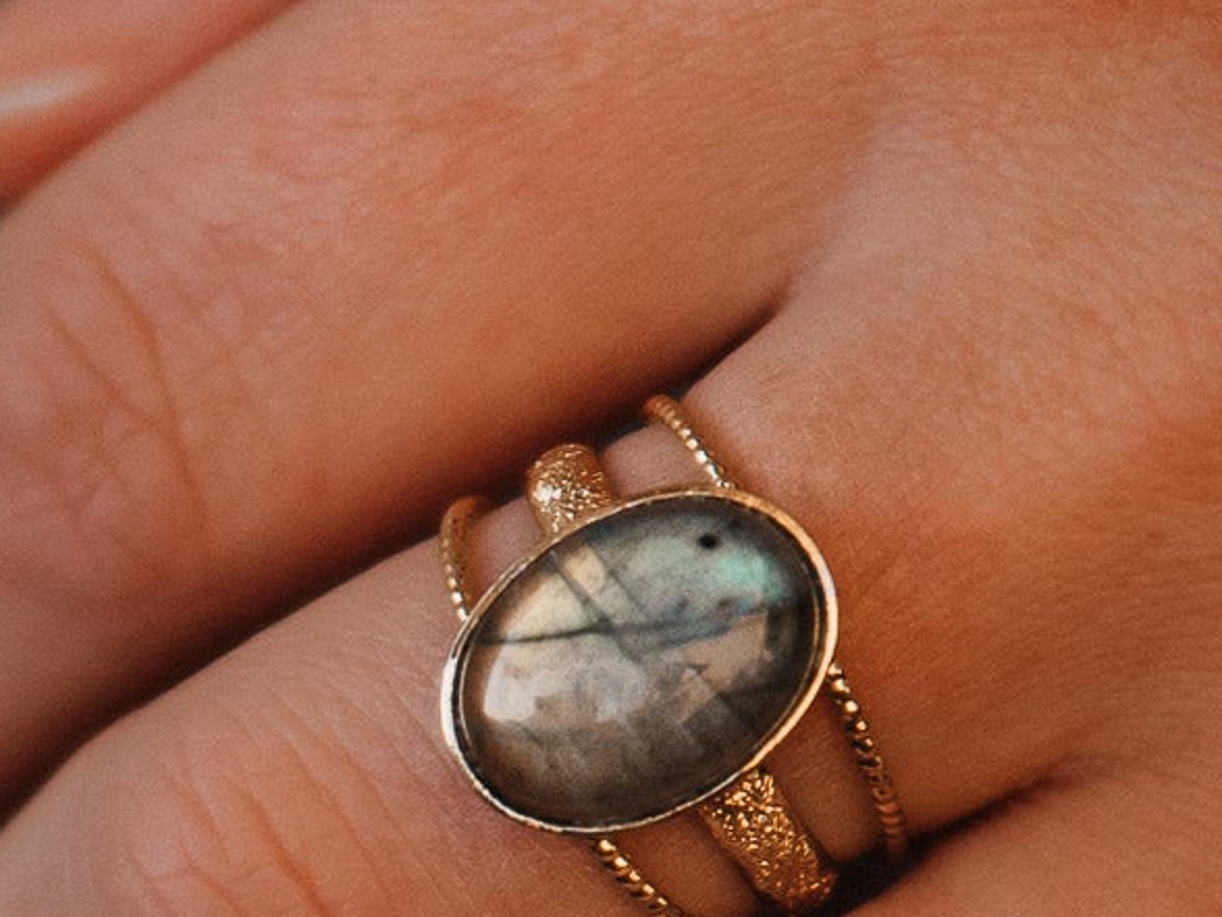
Need depth of the spot at 472,90 from the camera. (in cm)

13.3 cm

Camera distance of the ring located at 651,676? (in cm)

12.3 cm

Is distance camera to the gold bezel setting smaller than 20 cm? Answer yes or no.

yes

Find the depth of the textured gold band located at 736,803. (in cm)

12.9 cm

Determine the distance from the spot at 472,90 to the textured gold band located at 736,803. (in cm)

3.0 cm

